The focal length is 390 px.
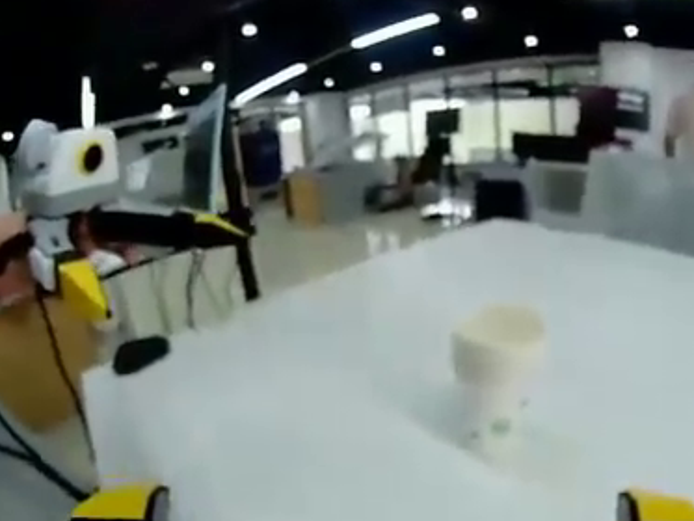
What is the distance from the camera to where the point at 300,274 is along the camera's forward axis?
3.432 m

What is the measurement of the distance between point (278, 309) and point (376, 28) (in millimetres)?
4954

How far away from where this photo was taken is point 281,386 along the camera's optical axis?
1.427 feet

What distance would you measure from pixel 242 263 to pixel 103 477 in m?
0.596

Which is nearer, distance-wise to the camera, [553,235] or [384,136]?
[553,235]

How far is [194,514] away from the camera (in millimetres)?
256

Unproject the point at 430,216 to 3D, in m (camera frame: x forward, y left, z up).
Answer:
(5.013, -1.068, 0.579)

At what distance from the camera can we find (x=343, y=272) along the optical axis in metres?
0.823

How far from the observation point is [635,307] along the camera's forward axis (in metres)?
0.507

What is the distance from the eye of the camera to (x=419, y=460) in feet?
0.965

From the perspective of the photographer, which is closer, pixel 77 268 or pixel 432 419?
pixel 77 268

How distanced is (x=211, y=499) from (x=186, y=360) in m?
0.287

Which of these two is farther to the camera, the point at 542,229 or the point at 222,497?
the point at 542,229

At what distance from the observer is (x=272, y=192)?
5782mm

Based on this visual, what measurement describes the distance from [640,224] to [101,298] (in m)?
1.145

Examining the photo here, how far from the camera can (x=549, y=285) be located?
0.637 m

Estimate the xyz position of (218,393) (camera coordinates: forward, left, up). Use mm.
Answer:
(435, 156, -153)

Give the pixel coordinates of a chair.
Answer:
[15, 354]
